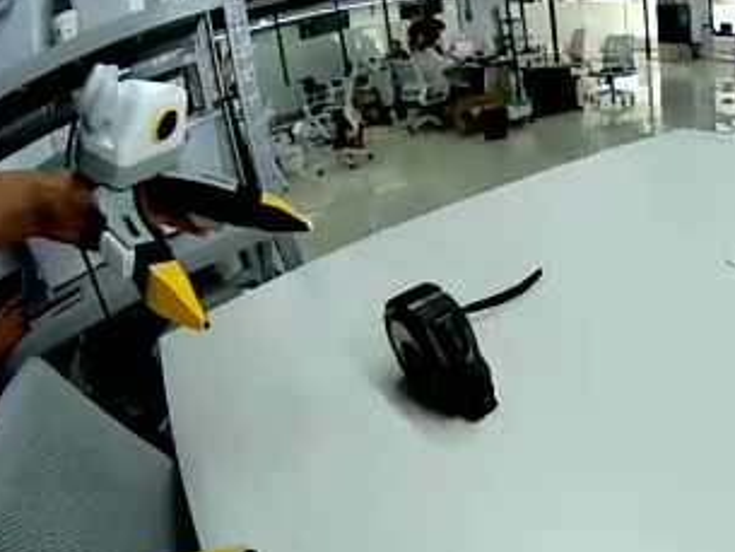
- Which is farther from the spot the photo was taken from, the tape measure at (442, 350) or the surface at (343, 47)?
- Of the two, the tape measure at (442, 350) and the surface at (343, 47), the farther is the surface at (343, 47).
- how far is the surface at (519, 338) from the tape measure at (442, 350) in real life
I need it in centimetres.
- The real-world distance between the tape measure at (442, 350) and the surface at (519, 338) is approximately 11.7 centimetres.
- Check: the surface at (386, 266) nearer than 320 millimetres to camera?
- No
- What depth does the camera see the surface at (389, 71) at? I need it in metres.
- Looking through the camera, the surface at (389, 71) is about 5.300 metres away.
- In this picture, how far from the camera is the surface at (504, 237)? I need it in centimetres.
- The range from the camera to the surface at (504, 237) is 65.4 centimetres.
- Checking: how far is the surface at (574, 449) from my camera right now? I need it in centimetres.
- The z-distance from the camera to the surface at (574, 449) is 30.9 centimetres.
